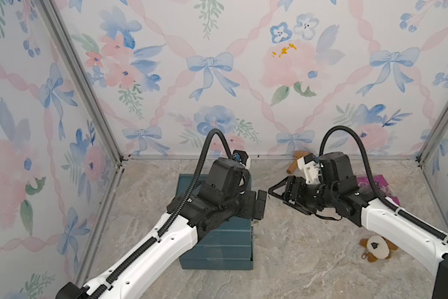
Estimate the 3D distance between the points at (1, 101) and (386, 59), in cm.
101.2
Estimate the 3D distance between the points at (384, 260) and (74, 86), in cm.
108.5
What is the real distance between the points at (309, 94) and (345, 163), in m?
0.47
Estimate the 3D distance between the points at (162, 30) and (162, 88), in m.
0.19
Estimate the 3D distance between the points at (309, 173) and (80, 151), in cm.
73.3
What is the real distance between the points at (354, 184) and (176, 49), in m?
0.66
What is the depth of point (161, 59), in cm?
97.1
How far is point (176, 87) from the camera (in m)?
1.05
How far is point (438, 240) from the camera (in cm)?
51.7
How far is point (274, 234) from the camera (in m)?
1.03
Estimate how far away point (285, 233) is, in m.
1.03
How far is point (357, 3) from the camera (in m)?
0.85
